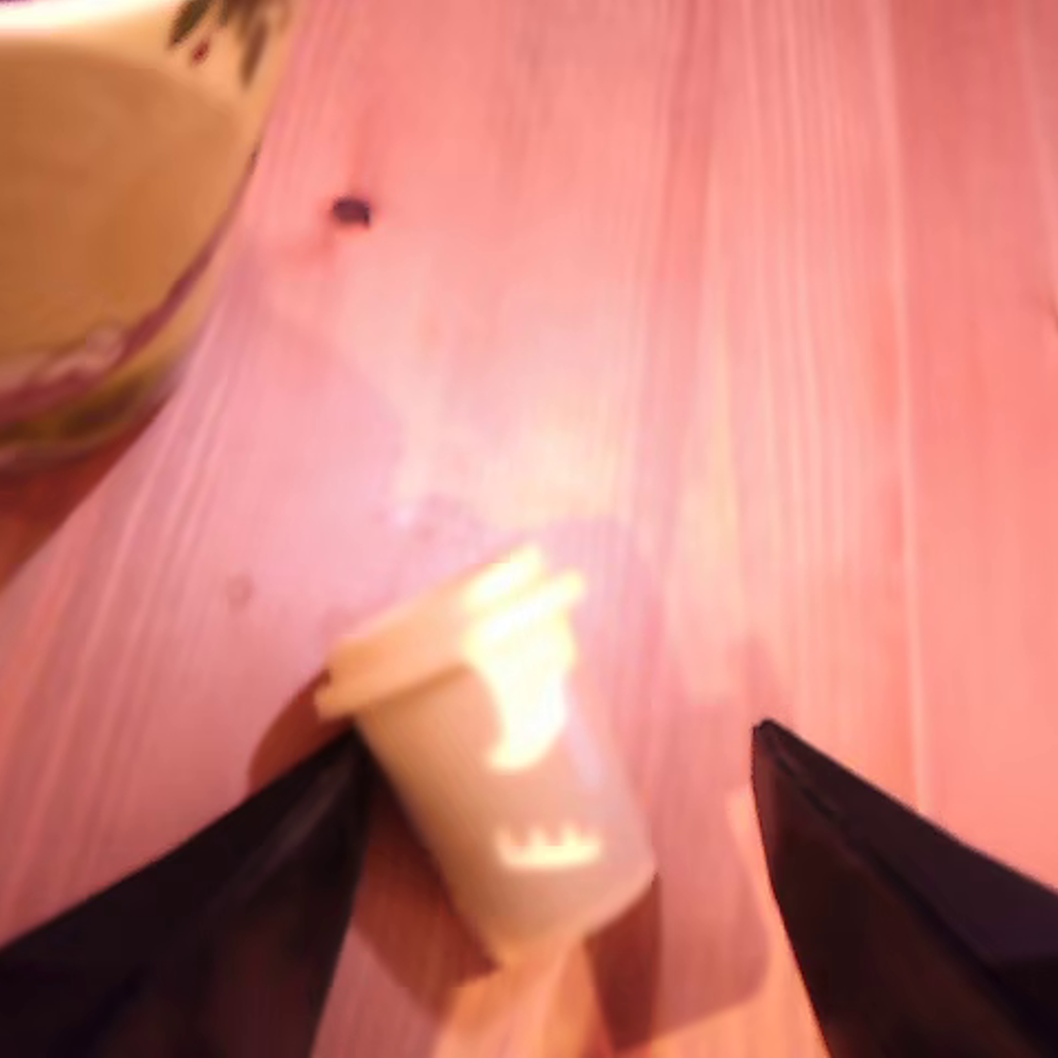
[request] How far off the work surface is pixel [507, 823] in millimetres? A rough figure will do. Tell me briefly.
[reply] Relative to the work surface, the height of pixel [507, 823] is 25 mm.
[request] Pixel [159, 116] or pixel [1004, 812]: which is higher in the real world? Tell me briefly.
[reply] The one that's higher is pixel [159, 116].
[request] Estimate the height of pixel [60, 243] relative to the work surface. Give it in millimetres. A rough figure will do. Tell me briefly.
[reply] Pixel [60, 243] is 54 mm above the work surface.
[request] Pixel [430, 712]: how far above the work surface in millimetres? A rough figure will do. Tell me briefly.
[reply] Pixel [430, 712] is 27 mm above the work surface.
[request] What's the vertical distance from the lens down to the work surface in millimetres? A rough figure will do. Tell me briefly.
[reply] The camera is 136 mm above the work surface.
